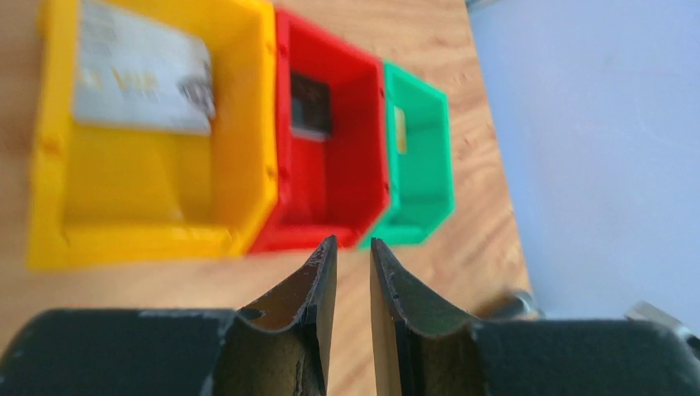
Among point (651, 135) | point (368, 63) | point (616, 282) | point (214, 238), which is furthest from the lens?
point (616, 282)

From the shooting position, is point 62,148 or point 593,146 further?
point 593,146

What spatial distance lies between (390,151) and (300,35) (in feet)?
0.41

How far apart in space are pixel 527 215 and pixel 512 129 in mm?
194

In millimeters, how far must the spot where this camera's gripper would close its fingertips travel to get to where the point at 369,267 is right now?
269

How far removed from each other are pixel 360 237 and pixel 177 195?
15.9 cm

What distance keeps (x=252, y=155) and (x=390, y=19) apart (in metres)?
0.35

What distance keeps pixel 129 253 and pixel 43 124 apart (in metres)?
0.08

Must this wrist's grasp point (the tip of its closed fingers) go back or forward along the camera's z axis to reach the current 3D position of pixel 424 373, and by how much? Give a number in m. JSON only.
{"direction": "back", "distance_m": 0.100}

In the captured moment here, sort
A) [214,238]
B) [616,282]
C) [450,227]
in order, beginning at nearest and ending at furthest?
1. [214,238]
2. [450,227]
3. [616,282]

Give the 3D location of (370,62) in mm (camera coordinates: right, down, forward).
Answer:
(12, -126, 322)

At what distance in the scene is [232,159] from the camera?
10.29 inches

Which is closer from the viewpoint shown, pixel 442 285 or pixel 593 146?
pixel 442 285

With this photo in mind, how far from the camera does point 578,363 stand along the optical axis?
31 millimetres

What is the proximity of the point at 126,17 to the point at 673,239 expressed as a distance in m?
0.86

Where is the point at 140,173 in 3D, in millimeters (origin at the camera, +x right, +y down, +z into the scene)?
(-148, -19, 244)

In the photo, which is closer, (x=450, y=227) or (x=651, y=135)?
(x=450, y=227)

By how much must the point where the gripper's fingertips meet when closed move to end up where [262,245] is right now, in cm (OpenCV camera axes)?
(-6.8, 1.5, 11.5)

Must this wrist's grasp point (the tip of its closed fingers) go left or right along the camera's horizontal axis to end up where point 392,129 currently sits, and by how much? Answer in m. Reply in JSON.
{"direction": "right", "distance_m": 0.035}

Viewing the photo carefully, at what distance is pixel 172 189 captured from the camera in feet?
0.85

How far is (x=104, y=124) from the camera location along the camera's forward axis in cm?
23.0

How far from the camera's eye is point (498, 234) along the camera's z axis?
692mm

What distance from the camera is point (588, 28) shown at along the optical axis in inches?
24.45

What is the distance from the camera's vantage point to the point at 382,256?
116 millimetres

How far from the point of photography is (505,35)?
70.5 centimetres

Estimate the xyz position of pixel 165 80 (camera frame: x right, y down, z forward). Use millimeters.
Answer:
(-135, -86, 251)

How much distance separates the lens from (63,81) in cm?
16.0
